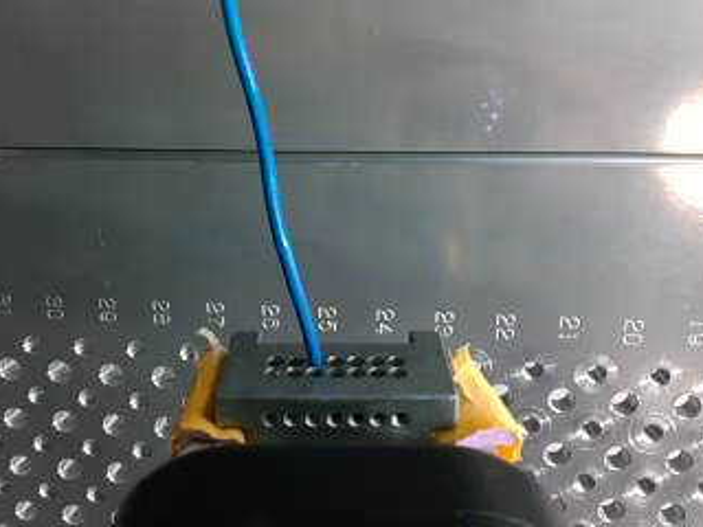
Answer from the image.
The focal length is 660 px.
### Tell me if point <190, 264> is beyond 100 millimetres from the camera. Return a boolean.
True

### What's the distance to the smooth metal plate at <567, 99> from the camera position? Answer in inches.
I'd estimate 8.1 inches.

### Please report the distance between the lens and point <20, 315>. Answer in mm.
238 millimetres.

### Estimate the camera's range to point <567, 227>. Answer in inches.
That's 8.4 inches.

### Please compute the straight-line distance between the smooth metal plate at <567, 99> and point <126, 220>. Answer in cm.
Roughly 14.9 centimetres in a straight line.

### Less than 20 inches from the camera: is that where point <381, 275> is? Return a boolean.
True

